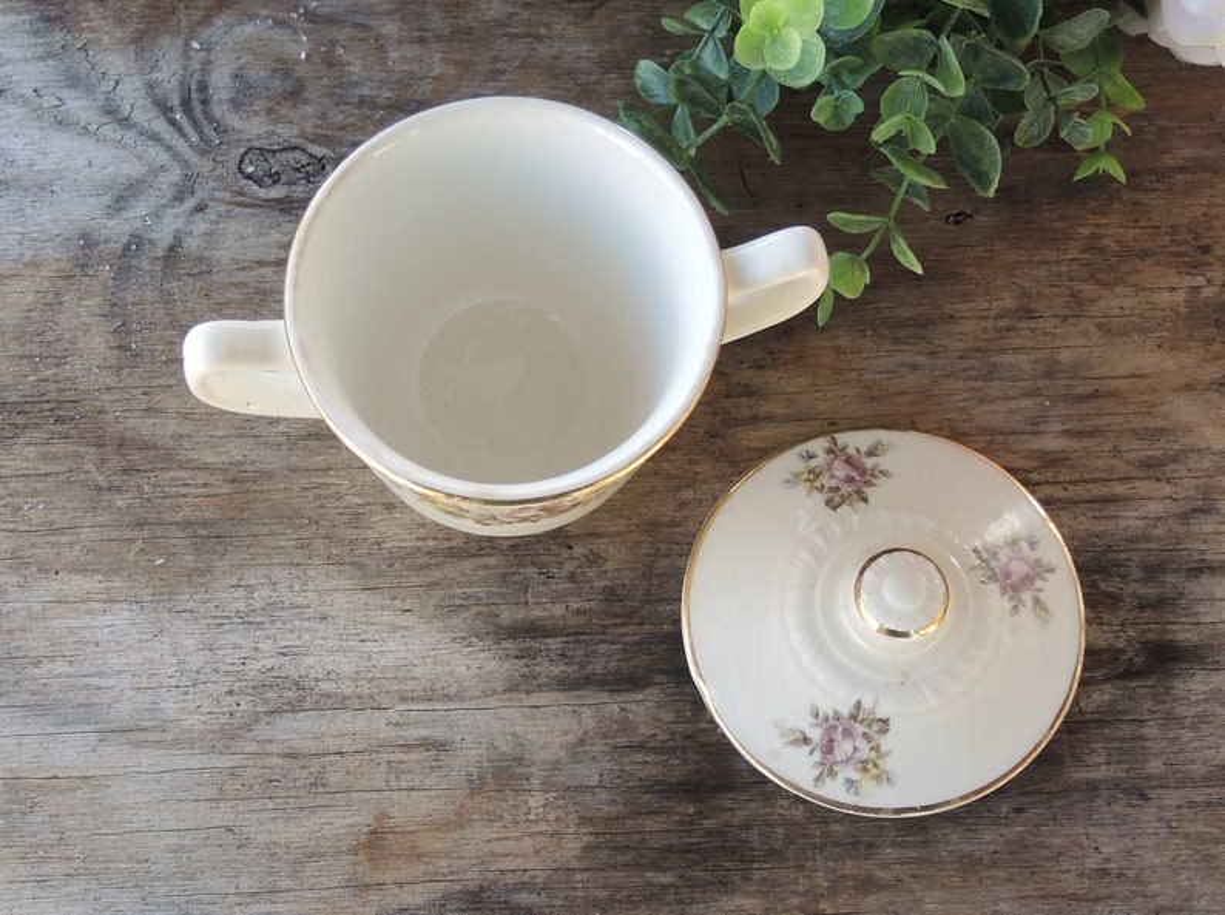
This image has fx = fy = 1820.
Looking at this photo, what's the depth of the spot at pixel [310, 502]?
around 47.4 centimetres
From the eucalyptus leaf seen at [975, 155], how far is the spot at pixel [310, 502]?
around 19.1 centimetres
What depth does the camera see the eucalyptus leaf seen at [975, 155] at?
around 45.0 centimetres
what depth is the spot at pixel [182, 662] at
around 46.5 centimetres
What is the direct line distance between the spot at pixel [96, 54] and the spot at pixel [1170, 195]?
around 29.5 centimetres
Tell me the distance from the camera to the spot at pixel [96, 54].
around 49.5 centimetres
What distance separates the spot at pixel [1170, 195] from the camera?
around 49.5 centimetres
